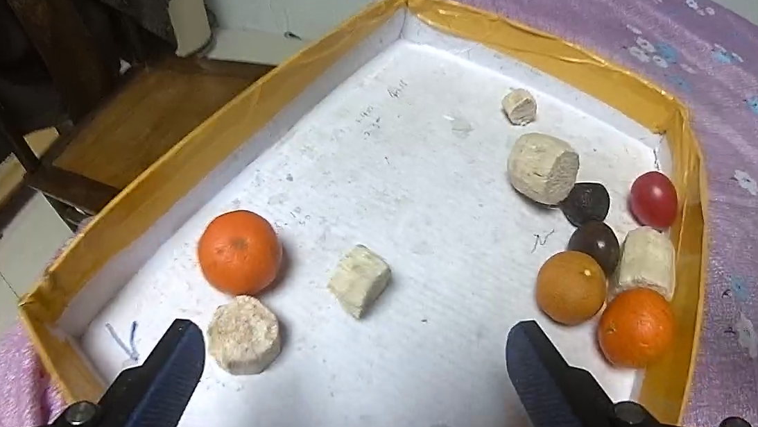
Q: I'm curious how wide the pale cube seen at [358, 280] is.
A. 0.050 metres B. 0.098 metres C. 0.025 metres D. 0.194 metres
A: C
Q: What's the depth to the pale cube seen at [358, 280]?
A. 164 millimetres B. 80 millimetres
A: A
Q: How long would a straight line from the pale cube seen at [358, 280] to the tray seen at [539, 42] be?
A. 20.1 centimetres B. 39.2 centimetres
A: A
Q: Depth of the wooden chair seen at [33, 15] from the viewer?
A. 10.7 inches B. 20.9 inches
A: B
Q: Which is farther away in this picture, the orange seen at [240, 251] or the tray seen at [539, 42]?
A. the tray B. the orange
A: A
